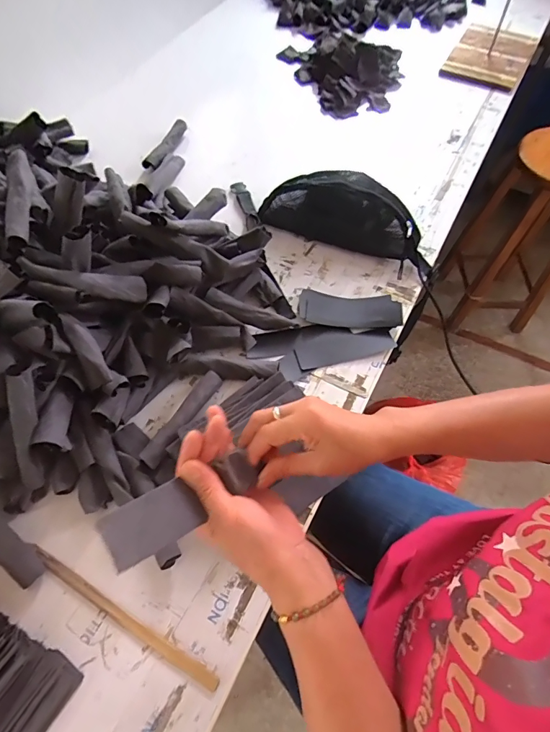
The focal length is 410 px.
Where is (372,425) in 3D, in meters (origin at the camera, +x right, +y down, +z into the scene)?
(0.089, 0.055, 0.367)

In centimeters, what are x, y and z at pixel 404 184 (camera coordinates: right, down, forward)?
(29.8, -41.7, 94.6)

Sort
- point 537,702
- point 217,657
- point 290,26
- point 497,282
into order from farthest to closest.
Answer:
point 497,282 → point 290,26 → point 217,657 → point 537,702

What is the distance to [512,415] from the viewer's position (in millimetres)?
387

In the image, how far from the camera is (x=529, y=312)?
153.6cm

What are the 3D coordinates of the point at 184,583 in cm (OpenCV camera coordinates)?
(-10.3, 25.1, 45.7)

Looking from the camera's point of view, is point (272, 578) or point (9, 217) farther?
point (9, 217)

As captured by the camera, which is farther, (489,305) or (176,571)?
(489,305)

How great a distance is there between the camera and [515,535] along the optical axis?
0.301 metres

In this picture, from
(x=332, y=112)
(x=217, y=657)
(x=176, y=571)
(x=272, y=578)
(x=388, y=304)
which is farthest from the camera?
(x=332, y=112)

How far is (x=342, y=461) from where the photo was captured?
13.77 inches

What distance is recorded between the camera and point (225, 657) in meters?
0.420

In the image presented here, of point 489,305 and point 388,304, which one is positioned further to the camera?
point 489,305

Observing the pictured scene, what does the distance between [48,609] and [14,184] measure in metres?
0.500

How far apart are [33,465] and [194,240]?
0.349m

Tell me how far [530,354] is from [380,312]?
4.006 feet

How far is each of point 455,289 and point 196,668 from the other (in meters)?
1.629

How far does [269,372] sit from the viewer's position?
1.888 ft

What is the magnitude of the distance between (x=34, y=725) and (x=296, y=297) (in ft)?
1.991

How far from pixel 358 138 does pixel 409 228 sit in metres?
0.434

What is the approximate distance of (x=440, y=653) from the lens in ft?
0.920

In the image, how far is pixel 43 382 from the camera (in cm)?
46.8

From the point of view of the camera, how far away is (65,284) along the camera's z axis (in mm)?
482
